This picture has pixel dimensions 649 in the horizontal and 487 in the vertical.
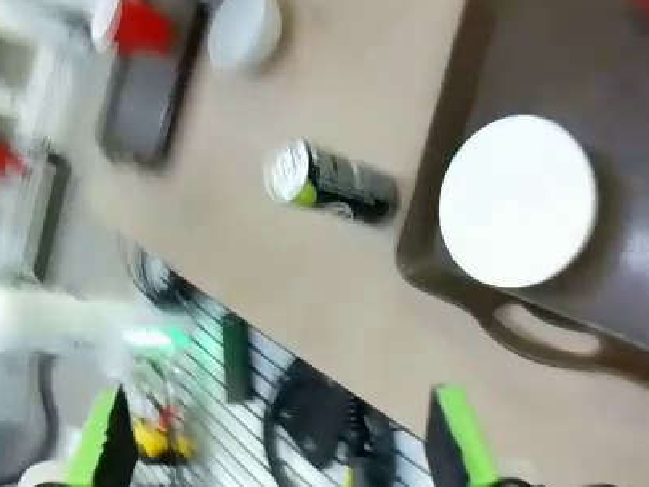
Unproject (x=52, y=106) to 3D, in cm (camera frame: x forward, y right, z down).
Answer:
(408.9, -209.7, -107.2)

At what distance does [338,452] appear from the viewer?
71.3cm

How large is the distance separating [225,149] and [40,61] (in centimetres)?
407.9

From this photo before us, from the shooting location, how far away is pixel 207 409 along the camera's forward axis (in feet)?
3.078

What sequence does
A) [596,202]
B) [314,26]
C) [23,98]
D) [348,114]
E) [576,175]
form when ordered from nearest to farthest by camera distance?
[576,175] → [596,202] → [348,114] → [314,26] → [23,98]

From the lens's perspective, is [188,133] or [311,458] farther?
[188,133]

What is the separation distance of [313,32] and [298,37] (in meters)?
0.025

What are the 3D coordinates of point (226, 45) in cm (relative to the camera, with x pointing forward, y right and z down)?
(69.2, -11.9, -24.8)

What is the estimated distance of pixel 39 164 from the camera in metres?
4.041

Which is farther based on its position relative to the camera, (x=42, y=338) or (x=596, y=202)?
(x=42, y=338)

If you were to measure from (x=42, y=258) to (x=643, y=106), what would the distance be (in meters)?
4.515

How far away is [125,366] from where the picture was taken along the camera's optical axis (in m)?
1.002

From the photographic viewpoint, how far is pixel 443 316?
468 millimetres

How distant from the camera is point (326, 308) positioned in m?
0.568

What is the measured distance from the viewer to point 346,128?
1.895 ft

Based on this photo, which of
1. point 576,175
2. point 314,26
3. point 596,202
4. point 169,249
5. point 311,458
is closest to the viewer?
point 576,175

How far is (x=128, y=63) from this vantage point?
1.015 m

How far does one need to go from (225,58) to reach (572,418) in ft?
1.836

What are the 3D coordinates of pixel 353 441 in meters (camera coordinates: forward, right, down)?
(0.670, 0.038, 0.236)

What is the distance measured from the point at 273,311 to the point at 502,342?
0.973ft

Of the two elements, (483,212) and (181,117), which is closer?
(483,212)

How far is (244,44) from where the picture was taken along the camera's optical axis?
0.663m

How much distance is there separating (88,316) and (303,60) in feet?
1.958
